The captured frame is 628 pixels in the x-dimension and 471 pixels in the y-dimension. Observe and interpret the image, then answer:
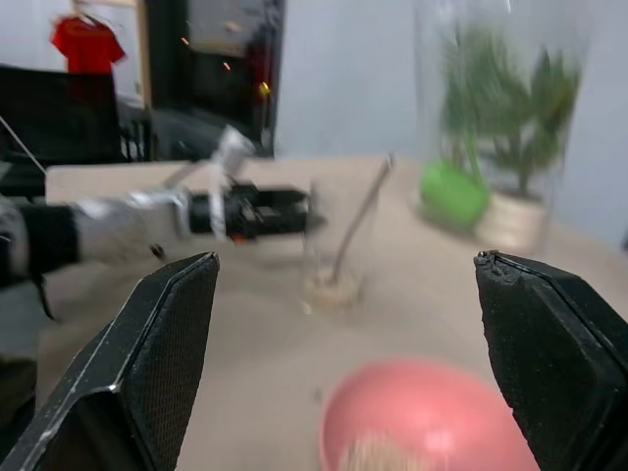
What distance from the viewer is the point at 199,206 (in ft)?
1.289

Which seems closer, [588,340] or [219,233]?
[588,340]

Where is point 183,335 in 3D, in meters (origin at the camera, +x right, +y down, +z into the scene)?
(-0.025, 0.020, 0.075)

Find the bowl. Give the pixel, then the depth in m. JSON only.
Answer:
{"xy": [432, 413], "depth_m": 0.253}

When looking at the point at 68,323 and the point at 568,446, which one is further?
the point at 68,323

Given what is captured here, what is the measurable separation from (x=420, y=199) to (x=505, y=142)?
0.136 m

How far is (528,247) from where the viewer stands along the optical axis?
0.514 m

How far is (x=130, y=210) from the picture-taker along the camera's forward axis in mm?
363

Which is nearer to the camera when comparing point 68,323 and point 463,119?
point 68,323

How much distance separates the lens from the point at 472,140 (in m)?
0.497

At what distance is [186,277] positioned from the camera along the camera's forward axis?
8.2 cm

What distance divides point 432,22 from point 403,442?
1.502 feet

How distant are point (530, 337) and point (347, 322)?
296 mm

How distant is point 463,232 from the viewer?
0.549 m

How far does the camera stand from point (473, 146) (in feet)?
1.635

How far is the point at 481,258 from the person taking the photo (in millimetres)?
97

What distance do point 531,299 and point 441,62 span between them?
19.51 inches

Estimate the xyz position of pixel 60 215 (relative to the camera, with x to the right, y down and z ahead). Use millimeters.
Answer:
(-211, -16, 324)
